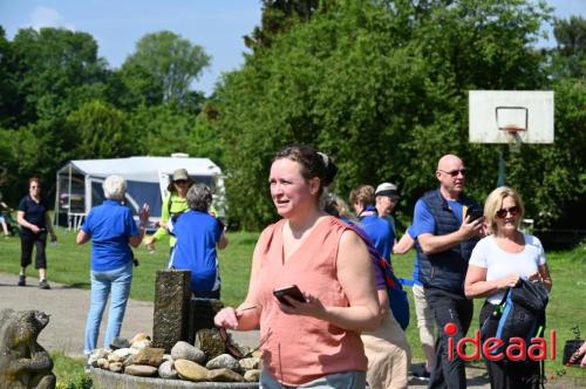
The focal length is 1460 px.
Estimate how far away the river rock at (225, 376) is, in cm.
1082.6
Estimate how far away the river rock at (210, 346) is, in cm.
1140.8
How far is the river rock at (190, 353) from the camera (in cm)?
1114.6
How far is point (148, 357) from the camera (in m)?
11.243
